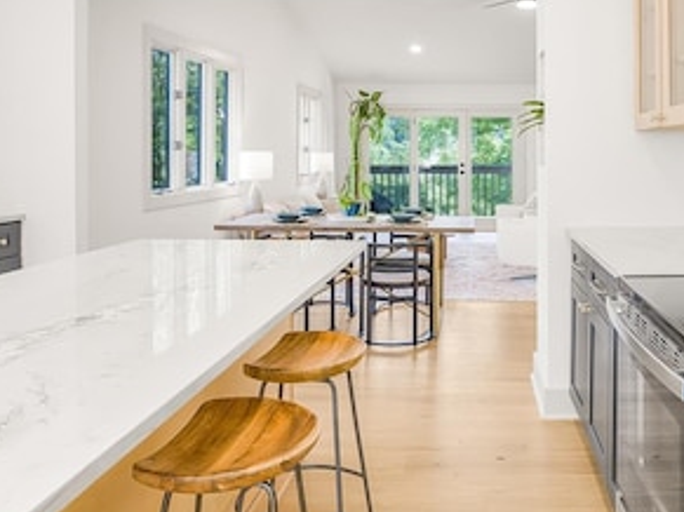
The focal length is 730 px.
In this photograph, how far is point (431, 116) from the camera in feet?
35.4

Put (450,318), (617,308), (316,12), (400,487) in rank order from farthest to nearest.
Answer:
(316,12) > (450,318) > (400,487) > (617,308)

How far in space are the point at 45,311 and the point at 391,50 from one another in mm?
8519

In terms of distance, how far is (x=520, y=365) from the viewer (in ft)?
13.7

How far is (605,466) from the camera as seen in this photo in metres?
2.43

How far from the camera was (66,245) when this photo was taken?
14.1 ft

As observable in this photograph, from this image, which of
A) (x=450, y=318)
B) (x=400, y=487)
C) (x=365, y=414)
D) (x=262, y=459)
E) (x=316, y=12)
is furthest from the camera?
(x=316, y=12)

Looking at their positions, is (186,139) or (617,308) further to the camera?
(186,139)

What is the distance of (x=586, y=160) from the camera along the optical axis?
323cm

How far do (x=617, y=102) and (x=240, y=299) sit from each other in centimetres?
220

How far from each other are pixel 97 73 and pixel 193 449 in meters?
4.03

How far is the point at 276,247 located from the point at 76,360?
1340mm

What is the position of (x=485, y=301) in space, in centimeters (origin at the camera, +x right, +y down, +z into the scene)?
(120, 37, 600)

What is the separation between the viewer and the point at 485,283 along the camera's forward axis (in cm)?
686

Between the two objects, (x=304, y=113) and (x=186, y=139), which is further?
(x=304, y=113)

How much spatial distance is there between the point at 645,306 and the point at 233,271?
1.14m

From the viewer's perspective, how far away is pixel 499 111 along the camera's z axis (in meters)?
10.5

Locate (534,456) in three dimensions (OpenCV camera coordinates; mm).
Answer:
(786, 806, 2961)

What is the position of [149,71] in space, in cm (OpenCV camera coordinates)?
(-131, -131, 534)

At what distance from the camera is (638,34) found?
2977 millimetres

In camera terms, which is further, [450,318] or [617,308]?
[450,318]

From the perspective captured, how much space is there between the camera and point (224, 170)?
22.5 feet

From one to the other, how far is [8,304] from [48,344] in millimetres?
430
